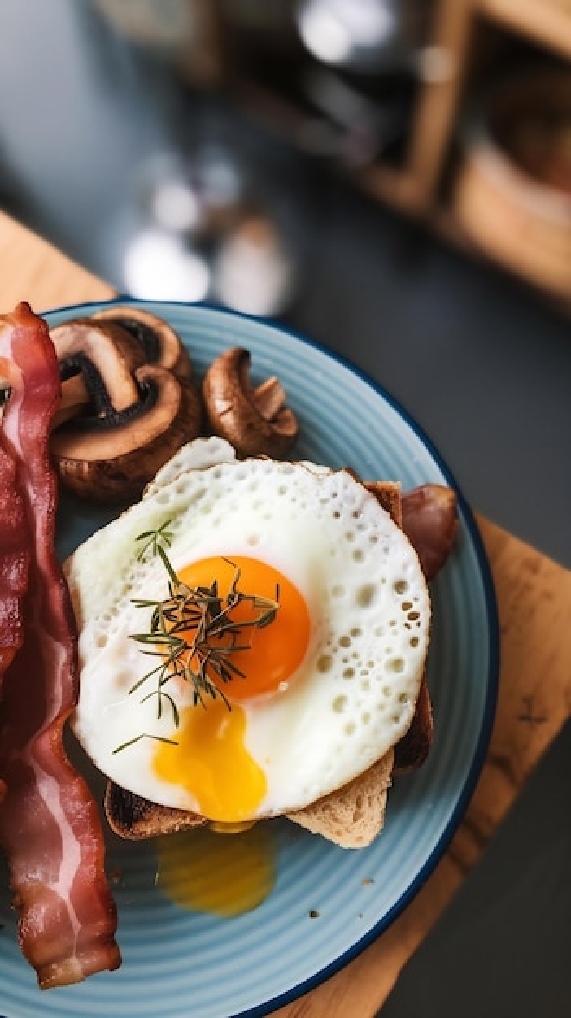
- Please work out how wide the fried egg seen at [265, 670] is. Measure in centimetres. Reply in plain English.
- The fried egg seen at [265, 670] is approximately 10.6 cm in width.
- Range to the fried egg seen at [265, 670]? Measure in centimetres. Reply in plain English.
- The camera is separated from the fried egg seen at [265, 670] by 40.7 cm.
